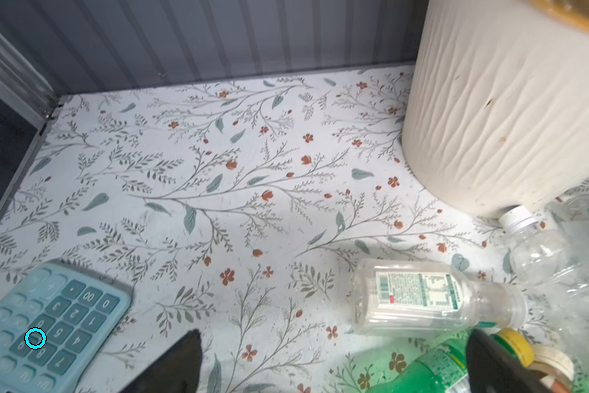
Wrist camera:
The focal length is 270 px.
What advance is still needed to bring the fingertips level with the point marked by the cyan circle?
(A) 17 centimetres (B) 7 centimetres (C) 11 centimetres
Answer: (C) 11 centimetres
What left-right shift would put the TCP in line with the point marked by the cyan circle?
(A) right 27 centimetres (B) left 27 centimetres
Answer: (B) left 27 centimetres
